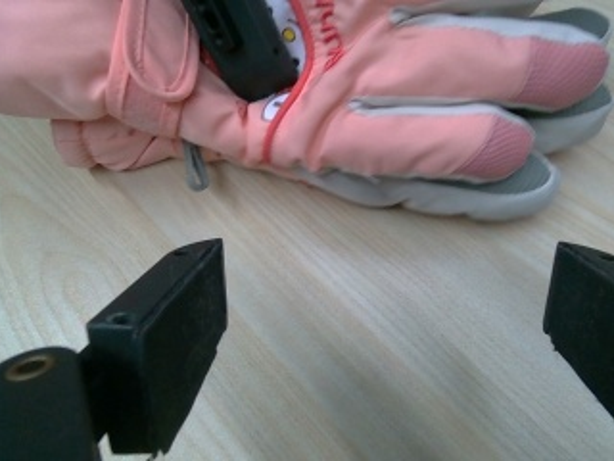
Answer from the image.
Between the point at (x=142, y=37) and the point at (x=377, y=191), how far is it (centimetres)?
9.4 cm
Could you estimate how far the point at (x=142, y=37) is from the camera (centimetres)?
14.0 cm
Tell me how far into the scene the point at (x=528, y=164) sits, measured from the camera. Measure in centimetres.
14.3 cm
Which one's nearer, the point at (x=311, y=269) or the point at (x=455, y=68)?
the point at (x=455, y=68)
